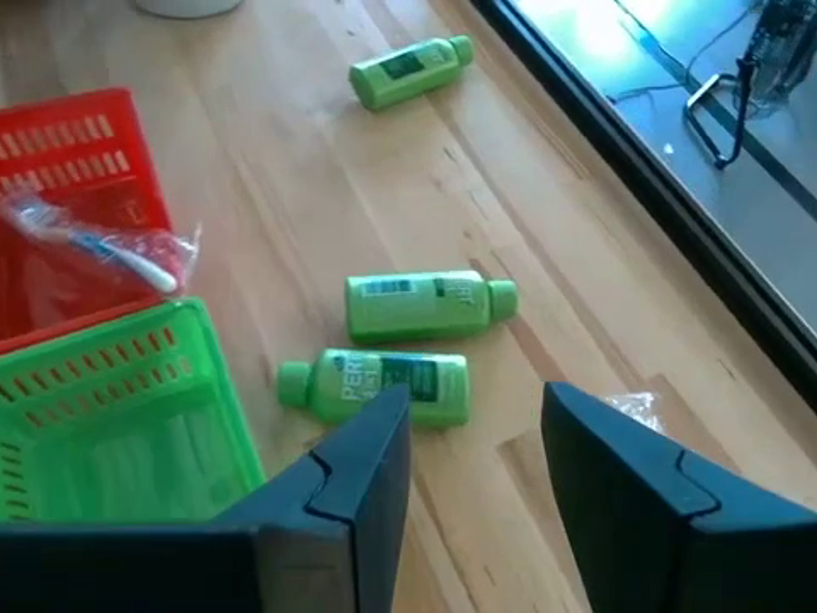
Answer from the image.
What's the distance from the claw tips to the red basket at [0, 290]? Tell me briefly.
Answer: The gap between the jaw tips and the red basket at [0, 290] is about 320 mm.
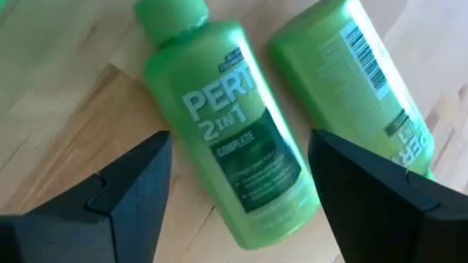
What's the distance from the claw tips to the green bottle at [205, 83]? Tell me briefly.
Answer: The gap between the jaw tips and the green bottle at [205, 83] is about 23 mm.
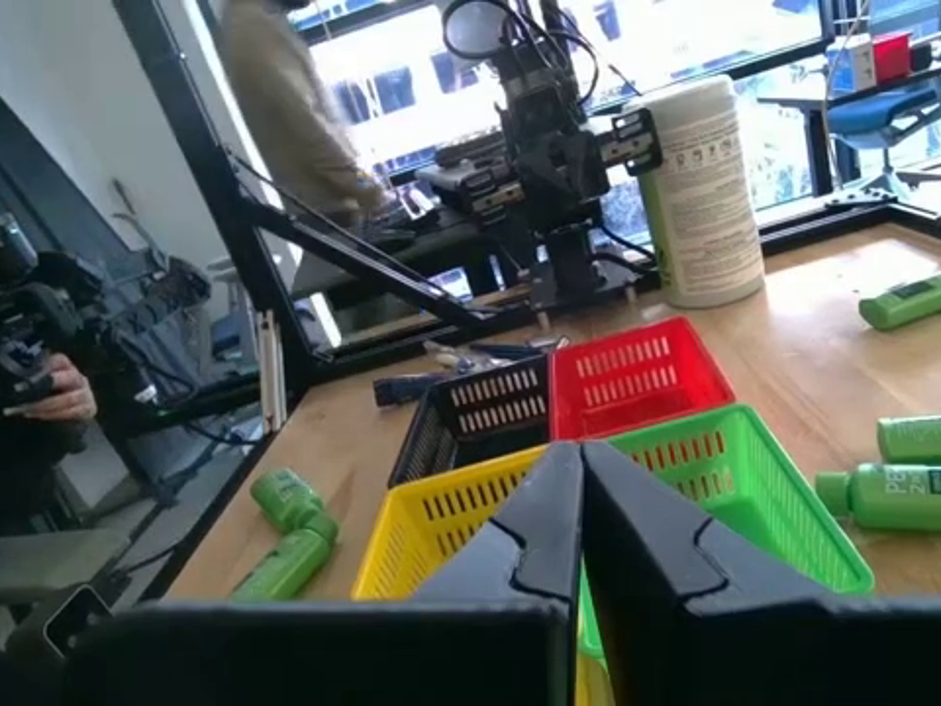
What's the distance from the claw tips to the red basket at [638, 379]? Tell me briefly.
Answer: The gap between the jaw tips and the red basket at [638, 379] is about 416 mm.
